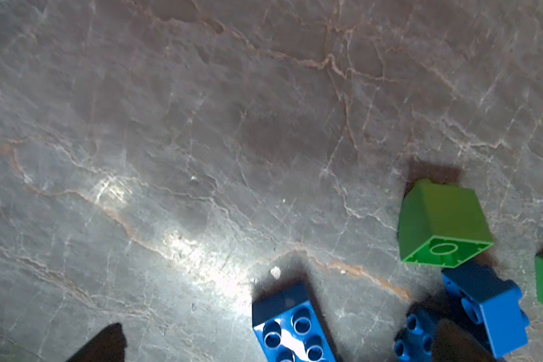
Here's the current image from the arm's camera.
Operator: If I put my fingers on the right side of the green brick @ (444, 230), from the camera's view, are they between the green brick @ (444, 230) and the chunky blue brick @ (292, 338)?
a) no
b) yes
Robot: a
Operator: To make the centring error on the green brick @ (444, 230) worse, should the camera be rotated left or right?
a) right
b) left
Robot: b
